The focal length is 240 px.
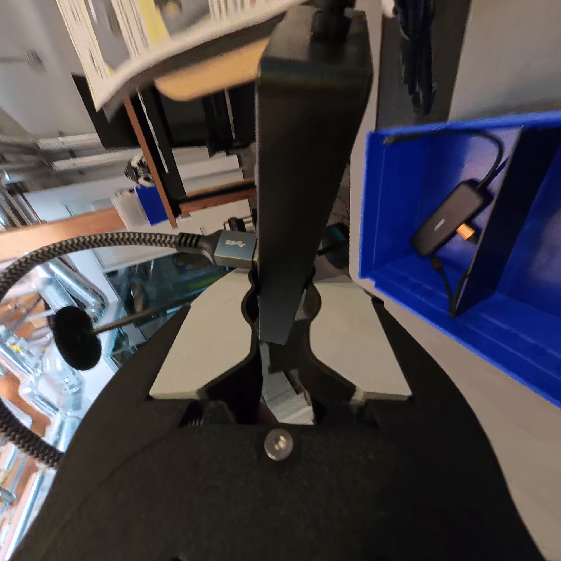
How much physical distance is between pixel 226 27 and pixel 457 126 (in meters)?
0.230

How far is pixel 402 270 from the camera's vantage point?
14.98 inches

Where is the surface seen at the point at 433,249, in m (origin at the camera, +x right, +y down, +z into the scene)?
(0.232, -0.046, 0.356)

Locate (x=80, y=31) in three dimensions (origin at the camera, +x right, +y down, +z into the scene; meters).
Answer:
(-0.275, -0.342, 0.323)

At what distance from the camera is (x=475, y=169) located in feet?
0.935

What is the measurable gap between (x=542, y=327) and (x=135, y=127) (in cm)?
147.9

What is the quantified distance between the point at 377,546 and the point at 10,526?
9.995 feet

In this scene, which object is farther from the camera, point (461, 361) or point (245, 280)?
point (461, 361)

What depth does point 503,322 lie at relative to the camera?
27.1 cm

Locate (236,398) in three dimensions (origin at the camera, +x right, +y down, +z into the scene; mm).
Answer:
(-14, 37, 73)

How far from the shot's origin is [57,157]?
123.91 inches

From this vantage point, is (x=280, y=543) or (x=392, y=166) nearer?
(x=280, y=543)

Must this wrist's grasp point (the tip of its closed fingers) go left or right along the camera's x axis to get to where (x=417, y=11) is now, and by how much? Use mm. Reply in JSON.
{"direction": "right", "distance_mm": 55}

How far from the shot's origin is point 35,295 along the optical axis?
9.531ft

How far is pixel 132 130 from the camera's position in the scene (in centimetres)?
133.2

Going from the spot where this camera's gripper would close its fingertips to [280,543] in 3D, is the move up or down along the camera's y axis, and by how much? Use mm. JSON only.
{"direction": "down", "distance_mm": 52}

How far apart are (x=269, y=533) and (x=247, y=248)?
0.085m

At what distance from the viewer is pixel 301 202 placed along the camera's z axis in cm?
6.5

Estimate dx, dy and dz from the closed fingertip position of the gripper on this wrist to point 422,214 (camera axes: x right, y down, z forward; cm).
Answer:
(22.1, -9.2, 22.3)

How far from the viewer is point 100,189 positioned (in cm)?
301.7

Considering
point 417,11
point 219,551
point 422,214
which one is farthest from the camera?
point 422,214

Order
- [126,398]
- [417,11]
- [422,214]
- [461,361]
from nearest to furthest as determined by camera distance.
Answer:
[126,398] < [417,11] < [422,214] < [461,361]

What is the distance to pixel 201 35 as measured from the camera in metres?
0.232

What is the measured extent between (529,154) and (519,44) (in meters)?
0.115

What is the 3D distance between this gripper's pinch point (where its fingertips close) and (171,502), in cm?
11.4

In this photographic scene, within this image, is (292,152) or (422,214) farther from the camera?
(422,214)
